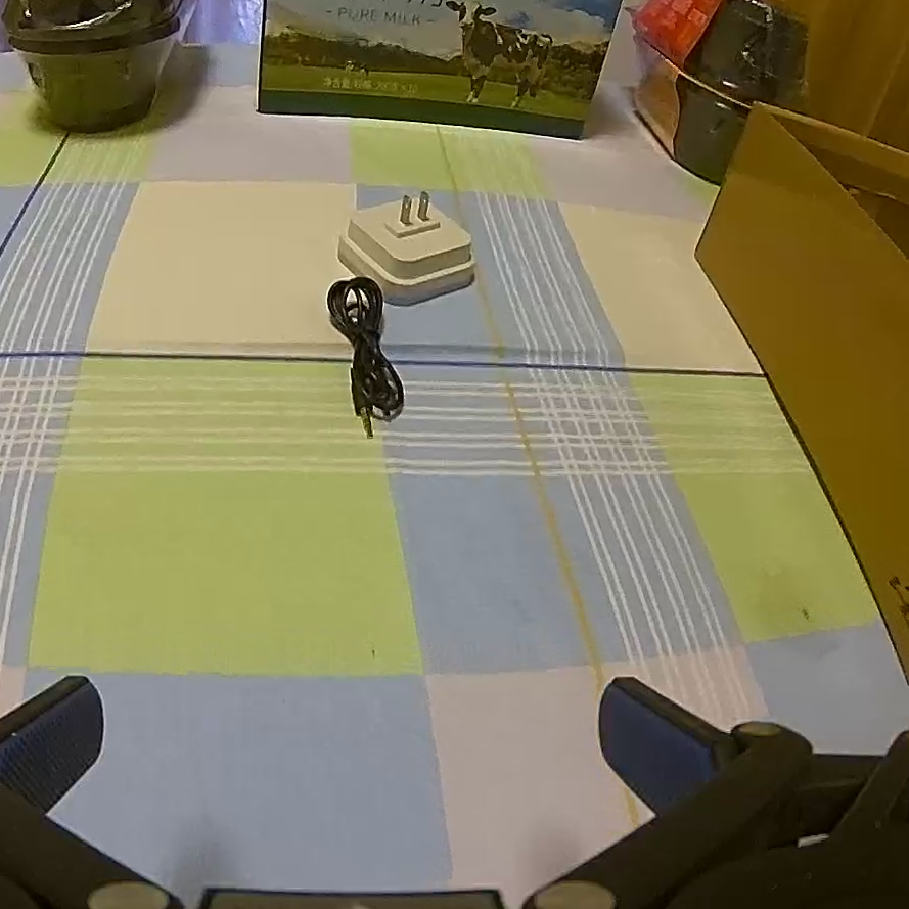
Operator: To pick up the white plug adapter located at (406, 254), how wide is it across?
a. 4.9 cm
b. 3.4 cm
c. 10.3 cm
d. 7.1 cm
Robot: d. 7.1 cm
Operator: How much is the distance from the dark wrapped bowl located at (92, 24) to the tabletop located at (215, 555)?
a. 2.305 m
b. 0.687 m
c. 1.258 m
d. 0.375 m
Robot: d. 0.375 m
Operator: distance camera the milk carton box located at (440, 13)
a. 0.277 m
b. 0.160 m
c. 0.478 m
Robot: c. 0.478 m
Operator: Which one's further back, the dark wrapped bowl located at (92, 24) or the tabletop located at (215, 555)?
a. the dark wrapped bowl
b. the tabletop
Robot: a. the dark wrapped bowl
